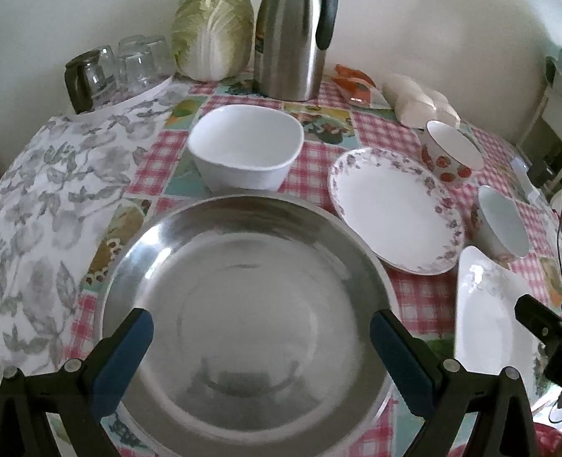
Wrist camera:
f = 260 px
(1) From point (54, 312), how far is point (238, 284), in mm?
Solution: 189 millimeters
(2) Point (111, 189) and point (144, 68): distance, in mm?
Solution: 276 millimeters
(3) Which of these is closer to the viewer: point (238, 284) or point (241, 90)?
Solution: Point (238, 284)
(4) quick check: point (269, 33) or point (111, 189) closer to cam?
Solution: Point (111, 189)
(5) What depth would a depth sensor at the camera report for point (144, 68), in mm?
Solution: 357 millimeters
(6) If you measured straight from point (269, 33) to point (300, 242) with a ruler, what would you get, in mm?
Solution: 336 millimeters
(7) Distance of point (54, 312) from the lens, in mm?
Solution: 165 millimeters
